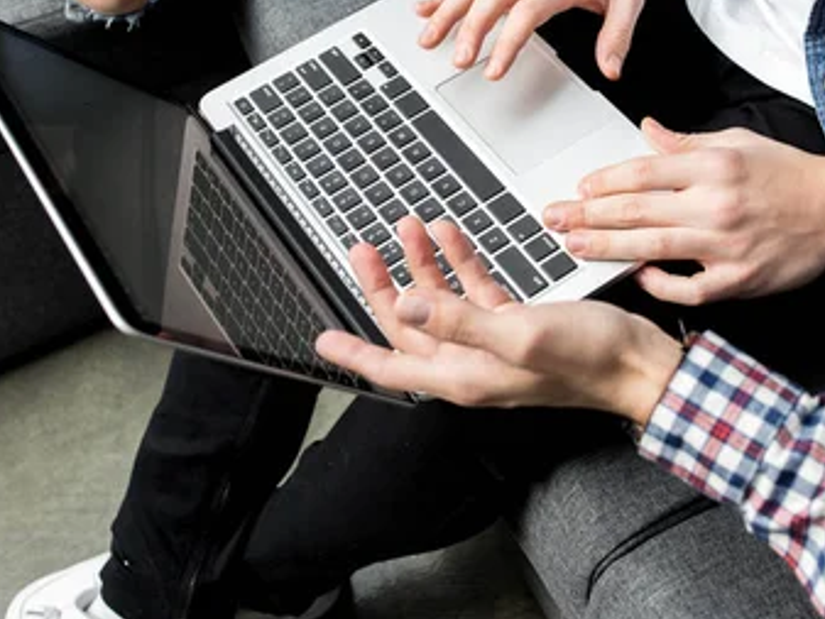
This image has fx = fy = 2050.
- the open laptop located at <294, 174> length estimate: 33.8 centimetres
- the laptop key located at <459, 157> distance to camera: 111.4 centimetres
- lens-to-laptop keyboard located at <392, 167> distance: 112.1 centimetres
